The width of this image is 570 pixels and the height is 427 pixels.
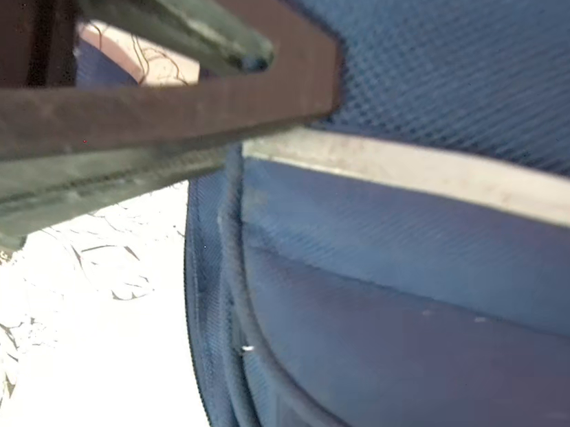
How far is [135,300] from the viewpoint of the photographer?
9.39 inches

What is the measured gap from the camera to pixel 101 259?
0.806 feet

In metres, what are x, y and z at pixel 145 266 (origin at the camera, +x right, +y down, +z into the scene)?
(-0.069, 0.027, 0.240)

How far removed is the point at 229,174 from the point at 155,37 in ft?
0.117

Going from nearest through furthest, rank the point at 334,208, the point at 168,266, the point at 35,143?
1. the point at 35,143
2. the point at 334,208
3. the point at 168,266

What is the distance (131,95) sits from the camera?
8.3 centimetres

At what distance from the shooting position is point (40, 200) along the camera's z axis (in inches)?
3.81

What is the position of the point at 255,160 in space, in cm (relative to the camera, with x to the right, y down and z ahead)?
(-0.6, -1.0, 10.0)

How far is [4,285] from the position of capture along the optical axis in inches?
10.09

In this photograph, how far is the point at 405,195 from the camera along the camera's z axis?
9.1 cm

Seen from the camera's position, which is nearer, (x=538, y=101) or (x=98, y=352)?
(x=538, y=101)

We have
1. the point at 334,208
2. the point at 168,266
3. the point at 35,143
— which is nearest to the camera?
the point at 35,143

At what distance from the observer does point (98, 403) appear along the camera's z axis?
0.235 meters

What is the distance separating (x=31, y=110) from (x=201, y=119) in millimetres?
26

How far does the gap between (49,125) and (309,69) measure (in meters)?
0.047

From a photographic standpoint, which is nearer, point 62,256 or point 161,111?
point 161,111

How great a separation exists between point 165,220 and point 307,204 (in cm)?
15.6

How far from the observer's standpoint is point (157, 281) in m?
0.237

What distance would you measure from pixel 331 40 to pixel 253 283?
50mm

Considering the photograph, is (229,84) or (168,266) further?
(168,266)

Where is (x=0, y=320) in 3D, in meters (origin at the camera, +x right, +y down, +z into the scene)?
(-0.149, 0.055, 0.254)

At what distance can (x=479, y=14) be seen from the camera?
93mm
